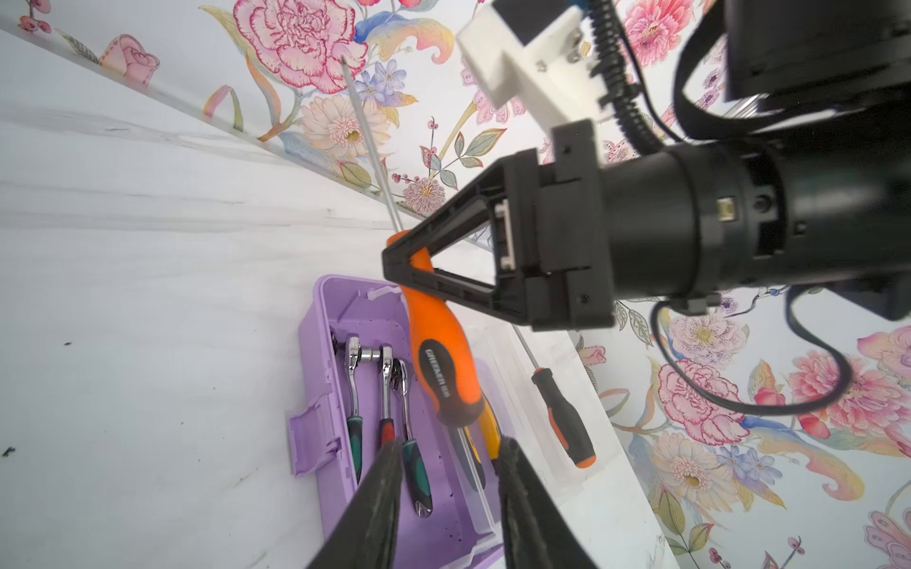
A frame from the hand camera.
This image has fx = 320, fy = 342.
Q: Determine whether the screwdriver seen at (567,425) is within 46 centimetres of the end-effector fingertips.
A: yes
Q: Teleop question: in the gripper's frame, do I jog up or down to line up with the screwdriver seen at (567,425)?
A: down
